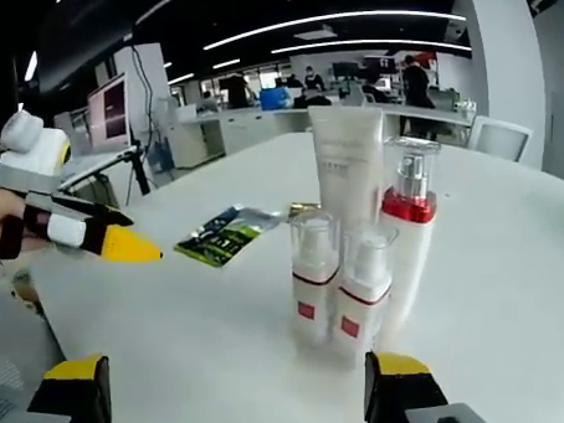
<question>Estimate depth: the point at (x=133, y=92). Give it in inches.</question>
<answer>136.8</answer>
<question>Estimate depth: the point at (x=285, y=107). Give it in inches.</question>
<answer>105.6</answer>
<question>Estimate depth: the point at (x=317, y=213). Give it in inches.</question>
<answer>7.0</answer>
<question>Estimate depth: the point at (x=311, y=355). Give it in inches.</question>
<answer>8.0</answer>
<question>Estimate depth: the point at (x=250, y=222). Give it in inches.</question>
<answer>17.2</answer>
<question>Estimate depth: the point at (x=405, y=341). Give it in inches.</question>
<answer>8.0</answer>
